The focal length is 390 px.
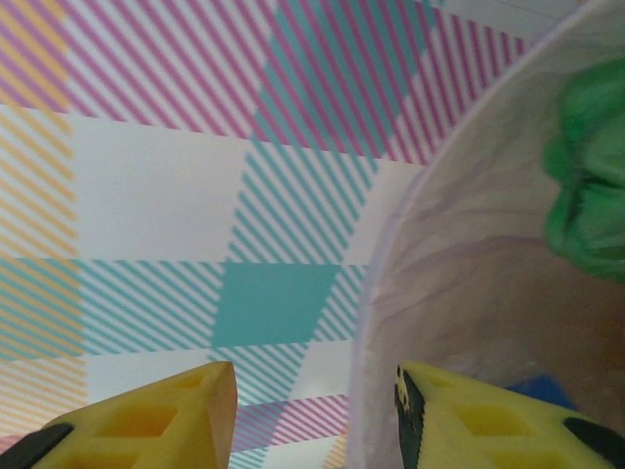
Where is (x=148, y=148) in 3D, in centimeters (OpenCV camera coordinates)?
(-8.6, -4.5, 20.0)

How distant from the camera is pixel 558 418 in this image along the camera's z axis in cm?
6.3

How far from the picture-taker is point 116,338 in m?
0.268

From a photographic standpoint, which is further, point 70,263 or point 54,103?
point 70,263

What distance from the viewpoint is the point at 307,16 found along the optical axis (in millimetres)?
187

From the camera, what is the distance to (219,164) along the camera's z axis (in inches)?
8.54

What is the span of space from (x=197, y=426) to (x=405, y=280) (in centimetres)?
10.7

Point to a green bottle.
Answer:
(588, 195)

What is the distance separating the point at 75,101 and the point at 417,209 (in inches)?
6.38

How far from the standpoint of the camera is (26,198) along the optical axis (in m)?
0.195

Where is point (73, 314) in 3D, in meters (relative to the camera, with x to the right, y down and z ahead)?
(-0.155, 0.052, 0.245)

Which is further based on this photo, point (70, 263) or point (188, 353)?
point (188, 353)

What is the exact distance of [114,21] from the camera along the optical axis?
0.164 metres

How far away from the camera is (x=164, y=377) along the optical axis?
0.306 meters

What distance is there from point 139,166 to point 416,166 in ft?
0.565

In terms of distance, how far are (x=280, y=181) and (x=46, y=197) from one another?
0.412ft

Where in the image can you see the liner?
(460, 274)

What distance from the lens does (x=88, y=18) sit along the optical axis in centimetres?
16.1

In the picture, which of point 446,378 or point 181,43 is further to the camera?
point 181,43
